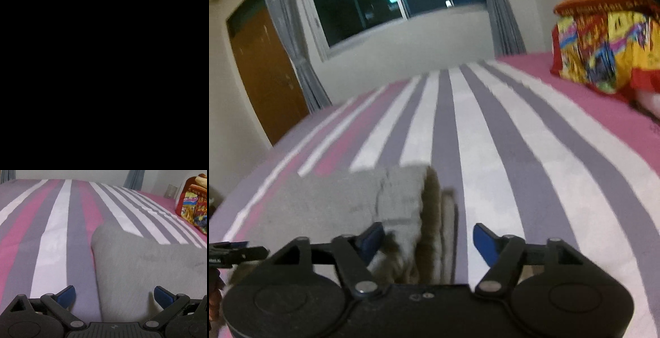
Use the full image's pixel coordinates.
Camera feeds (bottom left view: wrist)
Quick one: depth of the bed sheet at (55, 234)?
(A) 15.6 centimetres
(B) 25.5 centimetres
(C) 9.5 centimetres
(B) 25.5 centimetres
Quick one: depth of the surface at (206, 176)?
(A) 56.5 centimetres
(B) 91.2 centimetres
(A) 56.5 centimetres
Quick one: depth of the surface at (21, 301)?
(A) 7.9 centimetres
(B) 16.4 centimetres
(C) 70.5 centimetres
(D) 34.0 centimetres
(A) 7.9 centimetres
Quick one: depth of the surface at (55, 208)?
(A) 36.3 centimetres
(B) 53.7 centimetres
(A) 36.3 centimetres
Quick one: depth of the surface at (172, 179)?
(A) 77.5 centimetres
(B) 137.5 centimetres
(B) 137.5 centimetres
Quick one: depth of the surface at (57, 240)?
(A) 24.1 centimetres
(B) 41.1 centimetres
(A) 24.1 centimetres
